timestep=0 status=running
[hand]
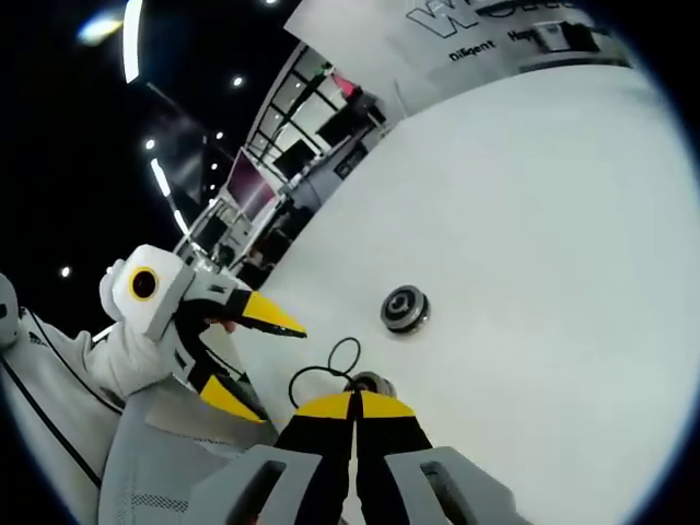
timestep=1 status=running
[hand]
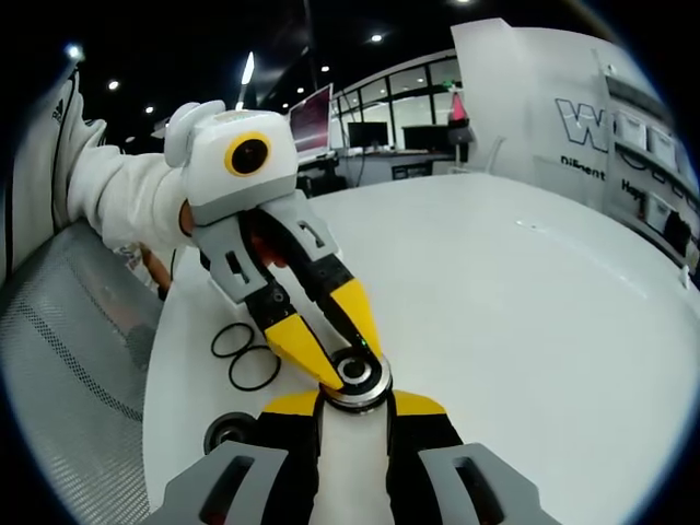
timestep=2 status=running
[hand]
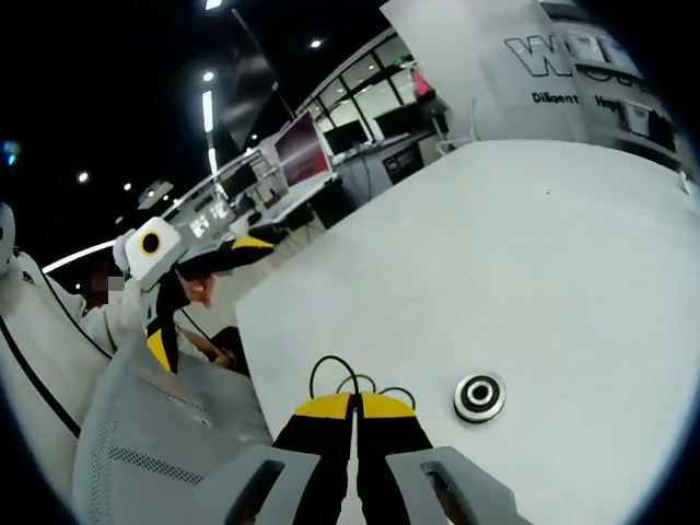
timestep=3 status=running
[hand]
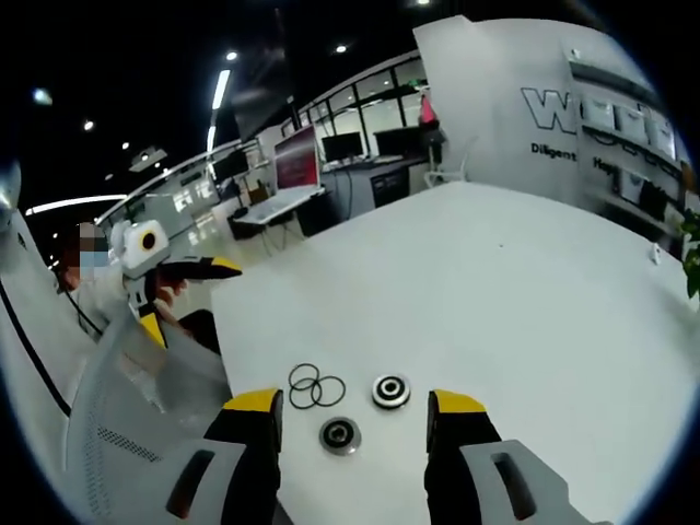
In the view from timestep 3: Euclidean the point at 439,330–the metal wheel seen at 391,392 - 122 mm
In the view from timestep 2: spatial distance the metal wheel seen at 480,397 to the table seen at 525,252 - 212 mm
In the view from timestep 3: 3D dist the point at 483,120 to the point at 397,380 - 2396 mm
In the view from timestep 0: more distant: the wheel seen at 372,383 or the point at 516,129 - The point at 516,129
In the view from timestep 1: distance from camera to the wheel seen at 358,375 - 121 mm
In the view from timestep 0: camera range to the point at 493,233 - 190 mm
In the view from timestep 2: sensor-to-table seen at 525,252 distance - 244 mm
